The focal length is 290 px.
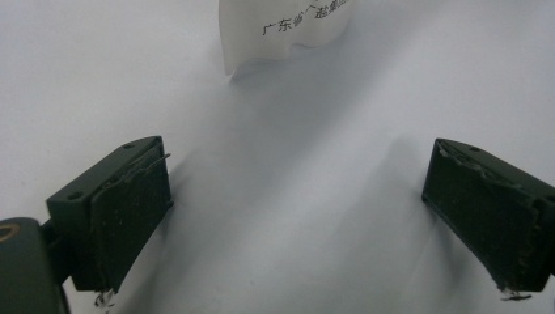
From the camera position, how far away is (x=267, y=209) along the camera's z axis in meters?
0.097

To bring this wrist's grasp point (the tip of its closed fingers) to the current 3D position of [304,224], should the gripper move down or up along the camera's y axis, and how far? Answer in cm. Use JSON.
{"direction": "down", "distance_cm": 2.1}

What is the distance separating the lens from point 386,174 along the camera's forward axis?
103mm

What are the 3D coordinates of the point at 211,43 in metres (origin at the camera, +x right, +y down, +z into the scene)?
(-0.030, -0.051, 0.129)

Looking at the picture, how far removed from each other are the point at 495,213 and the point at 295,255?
0.180 feet

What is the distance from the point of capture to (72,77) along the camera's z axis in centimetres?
11.9

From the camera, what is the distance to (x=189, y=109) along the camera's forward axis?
114 millimetres

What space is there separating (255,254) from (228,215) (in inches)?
0.63

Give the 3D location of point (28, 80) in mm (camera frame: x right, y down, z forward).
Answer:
(-104, -32, 118)

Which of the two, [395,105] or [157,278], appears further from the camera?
[395,105]

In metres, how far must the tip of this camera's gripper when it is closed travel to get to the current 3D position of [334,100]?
0.029

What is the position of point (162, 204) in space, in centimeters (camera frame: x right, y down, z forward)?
(-3.7, 1.5, 9.1)

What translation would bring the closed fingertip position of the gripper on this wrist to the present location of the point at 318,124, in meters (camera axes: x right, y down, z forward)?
(0.006, -0.015, 0.000)

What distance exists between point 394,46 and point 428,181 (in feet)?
0.235

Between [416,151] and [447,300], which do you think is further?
[416,151]

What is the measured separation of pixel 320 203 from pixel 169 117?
67 mm

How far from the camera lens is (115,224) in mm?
64

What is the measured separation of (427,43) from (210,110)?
104mm

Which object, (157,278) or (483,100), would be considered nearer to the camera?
(157,278)

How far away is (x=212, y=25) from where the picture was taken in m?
0.133

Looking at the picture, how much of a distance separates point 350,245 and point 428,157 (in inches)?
1.81

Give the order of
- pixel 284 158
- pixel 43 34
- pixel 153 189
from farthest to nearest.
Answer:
pixel 43 34 → pixel 284 158 → pixel 153 189

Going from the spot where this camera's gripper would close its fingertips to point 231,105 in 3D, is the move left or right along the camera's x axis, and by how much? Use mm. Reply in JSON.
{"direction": "left", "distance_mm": 29}

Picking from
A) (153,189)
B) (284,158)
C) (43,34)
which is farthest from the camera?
(43,34)

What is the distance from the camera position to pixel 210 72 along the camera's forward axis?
0.122 m

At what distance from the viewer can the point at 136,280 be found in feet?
0.286

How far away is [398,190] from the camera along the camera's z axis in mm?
101
